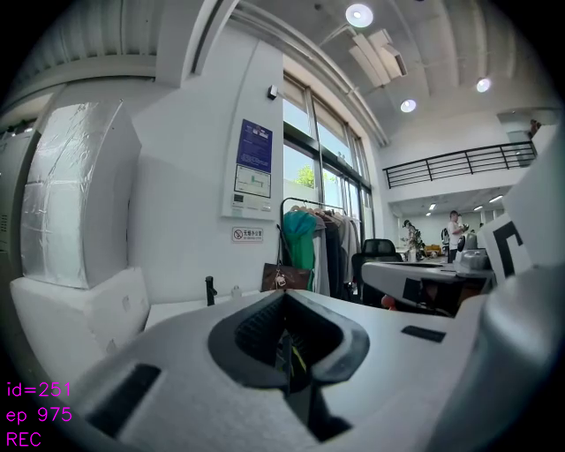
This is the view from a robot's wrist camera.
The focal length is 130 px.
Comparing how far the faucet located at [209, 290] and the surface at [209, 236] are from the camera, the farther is the surface at [209, 236].
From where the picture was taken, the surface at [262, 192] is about 102.0 cm away.
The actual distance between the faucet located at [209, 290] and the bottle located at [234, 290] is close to 16.0 cm.
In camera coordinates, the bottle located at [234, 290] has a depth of 76.6 cm.
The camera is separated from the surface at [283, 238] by 108.1 cm.
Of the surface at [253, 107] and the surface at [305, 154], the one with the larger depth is the surface at [305, 154].
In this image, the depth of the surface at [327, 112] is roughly 289.6 cm.
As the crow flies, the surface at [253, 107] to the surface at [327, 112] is 309.9 cm.
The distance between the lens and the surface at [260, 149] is 103.6 cm.
